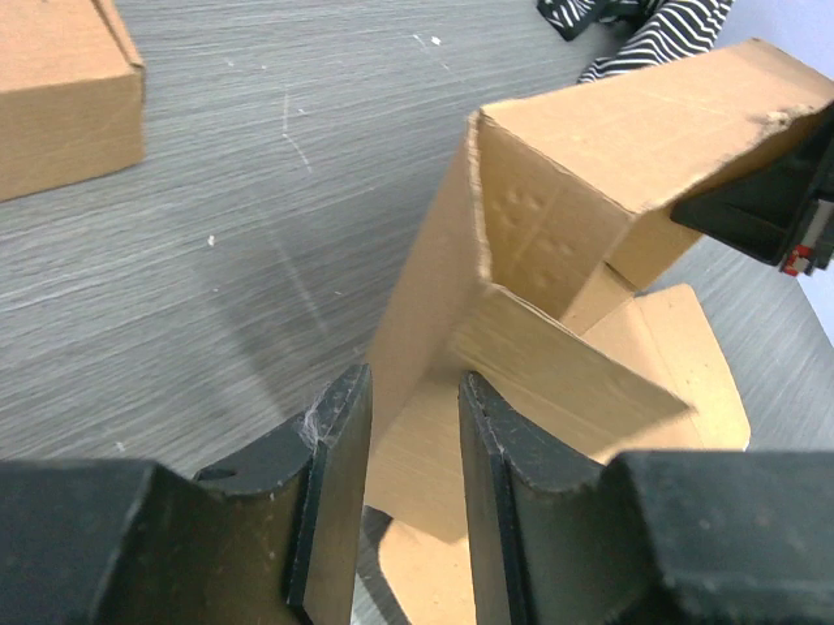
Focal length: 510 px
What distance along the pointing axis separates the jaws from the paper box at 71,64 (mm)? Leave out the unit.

125

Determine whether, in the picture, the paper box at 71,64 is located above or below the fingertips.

above

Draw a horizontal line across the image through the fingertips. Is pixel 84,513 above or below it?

below

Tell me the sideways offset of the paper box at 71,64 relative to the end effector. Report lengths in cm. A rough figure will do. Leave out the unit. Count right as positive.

-14

